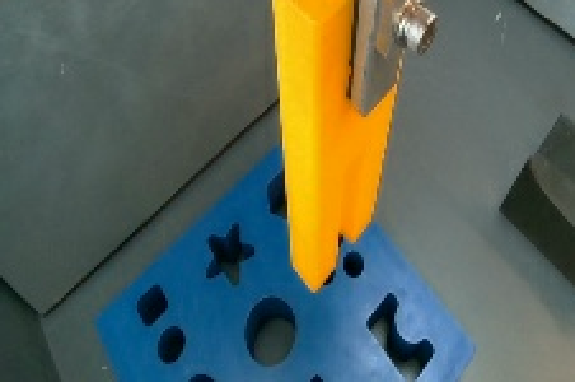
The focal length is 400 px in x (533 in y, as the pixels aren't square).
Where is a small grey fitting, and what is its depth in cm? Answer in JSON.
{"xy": [415, 26], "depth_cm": 11.4}
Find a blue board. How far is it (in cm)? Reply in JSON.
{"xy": [153, 337], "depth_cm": 33.0}
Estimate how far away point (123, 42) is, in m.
0.398
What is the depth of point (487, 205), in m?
0.431
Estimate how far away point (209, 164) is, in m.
0.461
